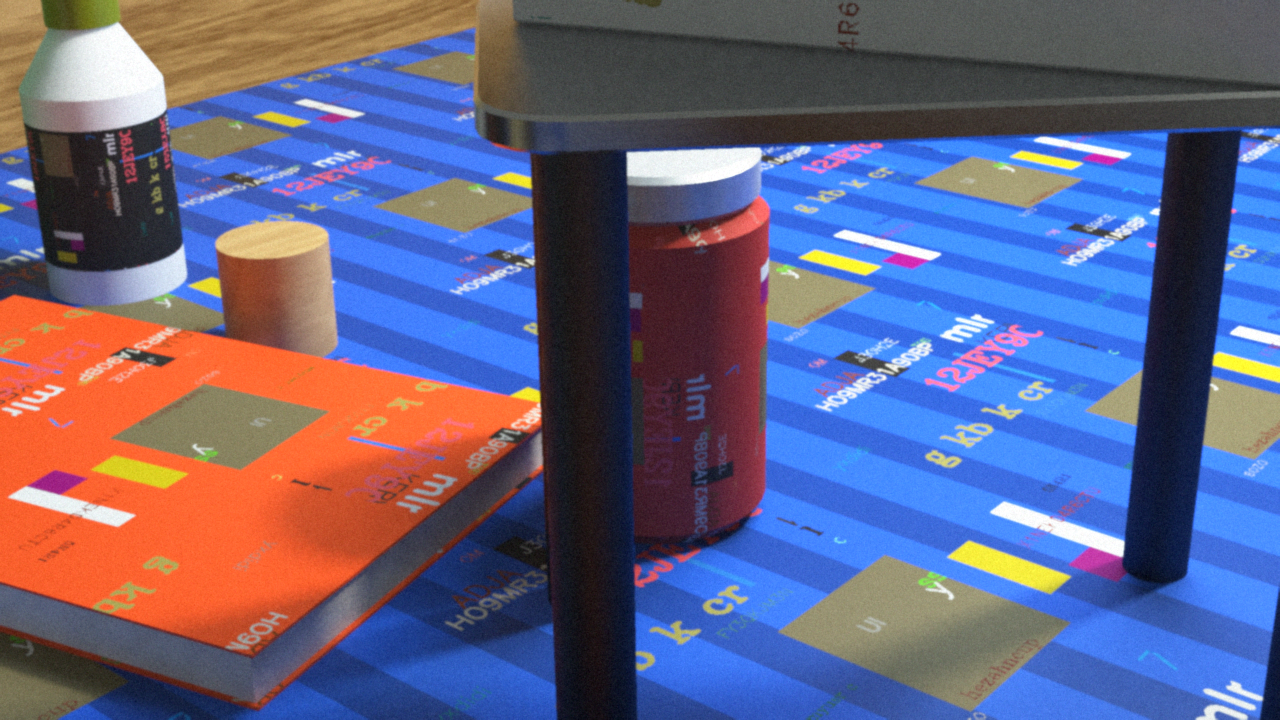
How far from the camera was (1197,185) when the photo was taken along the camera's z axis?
485 millimetres

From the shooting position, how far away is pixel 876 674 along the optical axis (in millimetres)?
492

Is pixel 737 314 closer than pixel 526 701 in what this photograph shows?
No

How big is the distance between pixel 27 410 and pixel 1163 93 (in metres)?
0.410

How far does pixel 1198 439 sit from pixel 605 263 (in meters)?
0.226

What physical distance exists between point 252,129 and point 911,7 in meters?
0.660

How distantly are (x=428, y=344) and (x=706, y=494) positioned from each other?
19.6 cm

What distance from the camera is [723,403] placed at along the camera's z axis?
1.775 feet

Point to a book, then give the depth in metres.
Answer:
[226,494], 0.557 metres

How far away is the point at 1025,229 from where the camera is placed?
0.822 metres

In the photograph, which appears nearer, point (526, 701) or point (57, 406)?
point (526, 701)

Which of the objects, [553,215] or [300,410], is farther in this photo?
[300,410]

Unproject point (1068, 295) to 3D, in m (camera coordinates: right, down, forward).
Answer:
(0.178, -0.027, 0.747)

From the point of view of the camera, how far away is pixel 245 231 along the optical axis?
2.299 feet

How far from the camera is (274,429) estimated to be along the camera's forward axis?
599mm

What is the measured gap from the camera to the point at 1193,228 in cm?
49.0

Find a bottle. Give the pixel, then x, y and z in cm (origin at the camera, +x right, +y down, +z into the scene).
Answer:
(101,160), at (-21.8, -8.1, 72.8)

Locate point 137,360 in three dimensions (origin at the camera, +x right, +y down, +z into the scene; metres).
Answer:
(-0.183, 0.000, 0.654)

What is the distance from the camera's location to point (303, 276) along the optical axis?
26.79 inches
